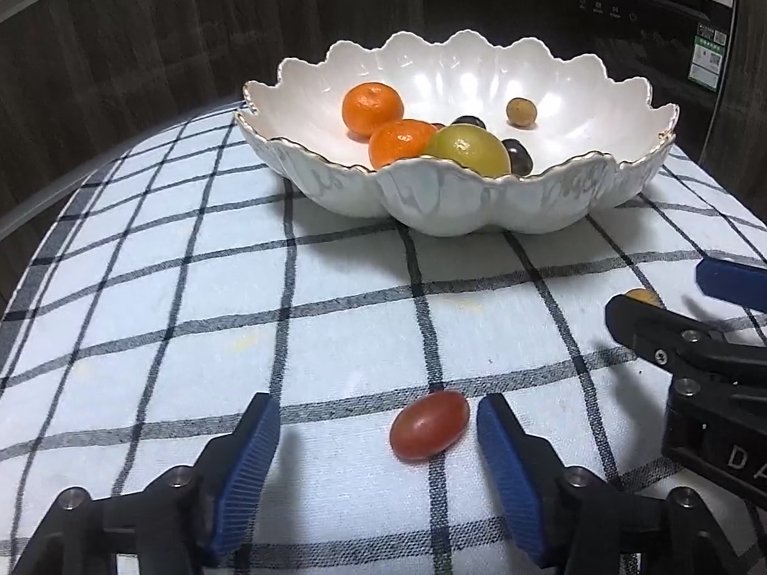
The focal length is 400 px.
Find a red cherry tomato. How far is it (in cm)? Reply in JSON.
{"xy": [429, 426], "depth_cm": 12.1}
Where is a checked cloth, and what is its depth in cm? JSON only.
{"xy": [253, 311], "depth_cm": 18.1}
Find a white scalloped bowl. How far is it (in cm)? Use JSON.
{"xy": [511, 208], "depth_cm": 15.1}
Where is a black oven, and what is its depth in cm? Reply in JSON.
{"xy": [575, 2], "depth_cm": 41.1}
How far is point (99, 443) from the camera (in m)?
0.131
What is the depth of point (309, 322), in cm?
17.4
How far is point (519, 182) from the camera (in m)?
0.135
